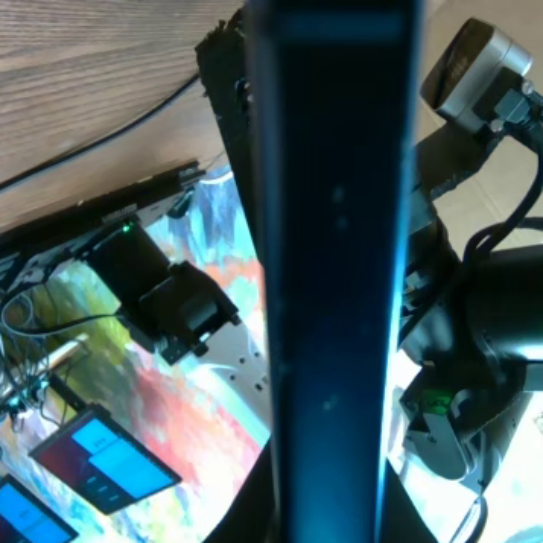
<question>Are my finger tips less than 100 mm off from the dark vertical bar located at (332, 47)? Yes or no?</question>
<answer>Yes.</answer>
